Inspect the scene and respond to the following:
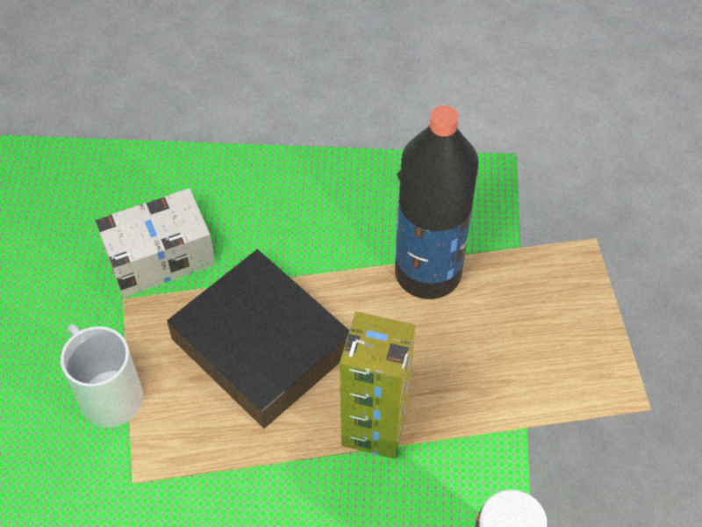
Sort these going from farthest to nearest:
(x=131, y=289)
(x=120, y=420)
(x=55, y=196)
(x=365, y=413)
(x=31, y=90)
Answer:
1. (x=31, y=90)
2. (x=55, y=196)
3. (x=131, y=289)
4. (x=120, y=420)
5. (x=365, y=413)

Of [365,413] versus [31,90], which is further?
[31,90]

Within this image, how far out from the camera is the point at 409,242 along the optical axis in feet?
4.552

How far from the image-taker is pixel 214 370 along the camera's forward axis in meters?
1.380

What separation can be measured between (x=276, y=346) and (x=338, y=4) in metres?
1.586

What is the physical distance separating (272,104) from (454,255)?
1.305 m

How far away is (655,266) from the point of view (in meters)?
2.386

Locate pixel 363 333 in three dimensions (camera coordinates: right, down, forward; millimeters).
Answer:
(13, 73, 1207)

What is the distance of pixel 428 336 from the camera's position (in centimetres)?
144.7

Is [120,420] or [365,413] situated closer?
[365,413]

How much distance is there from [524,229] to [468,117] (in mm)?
324

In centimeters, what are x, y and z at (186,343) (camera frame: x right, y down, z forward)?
(-20.0, 9.8, 140.2)

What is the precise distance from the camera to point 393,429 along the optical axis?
4.233 feet

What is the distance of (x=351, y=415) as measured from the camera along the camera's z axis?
1.288m

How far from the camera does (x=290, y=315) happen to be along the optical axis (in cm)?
140.6

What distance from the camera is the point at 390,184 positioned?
157.8cm

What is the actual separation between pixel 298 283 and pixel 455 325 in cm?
21.0
